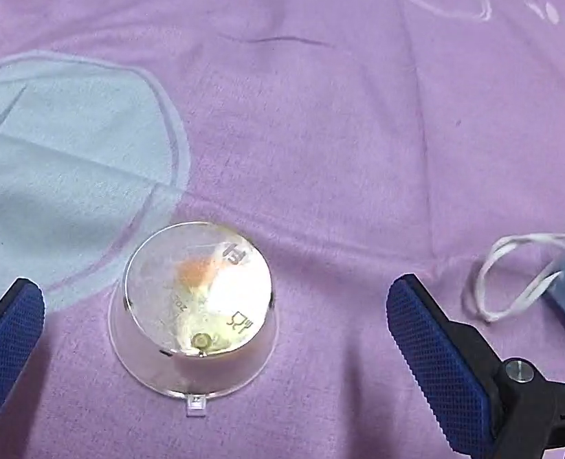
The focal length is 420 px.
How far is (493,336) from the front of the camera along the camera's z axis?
0.159m

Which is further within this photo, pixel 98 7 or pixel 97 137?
pixel 98 7

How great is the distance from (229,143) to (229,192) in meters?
0.026

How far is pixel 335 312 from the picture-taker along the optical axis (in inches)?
5.95

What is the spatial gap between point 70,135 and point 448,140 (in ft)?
0.629

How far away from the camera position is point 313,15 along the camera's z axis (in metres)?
0.257

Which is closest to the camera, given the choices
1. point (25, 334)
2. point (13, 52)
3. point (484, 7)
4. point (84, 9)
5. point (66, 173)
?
point (25, 334)

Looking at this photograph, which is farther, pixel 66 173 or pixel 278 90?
pixel 278 90

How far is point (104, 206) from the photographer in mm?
149

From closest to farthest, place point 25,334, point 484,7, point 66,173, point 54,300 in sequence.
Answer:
point 25,334
point 54,300
point 66,173
point 484,7

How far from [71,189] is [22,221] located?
0.92 inches

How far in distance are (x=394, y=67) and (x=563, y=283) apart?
0.161 metres

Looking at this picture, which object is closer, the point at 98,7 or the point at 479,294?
the point at 479,294

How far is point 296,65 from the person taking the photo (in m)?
0.221

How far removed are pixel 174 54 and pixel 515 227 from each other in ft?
0.657

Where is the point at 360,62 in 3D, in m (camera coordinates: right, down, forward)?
(0.049, -0.098, 0.237)

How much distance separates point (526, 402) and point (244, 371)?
0.089m

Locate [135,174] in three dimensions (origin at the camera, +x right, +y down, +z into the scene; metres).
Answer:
(-0.058, -0.021, 0.159)

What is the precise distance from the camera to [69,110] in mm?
169

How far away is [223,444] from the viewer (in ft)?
0.392

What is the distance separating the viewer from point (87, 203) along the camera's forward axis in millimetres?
147

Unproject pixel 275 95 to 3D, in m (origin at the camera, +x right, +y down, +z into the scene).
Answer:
(-0.003, -0.067, 0.205)

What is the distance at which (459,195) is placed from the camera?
19.6cm
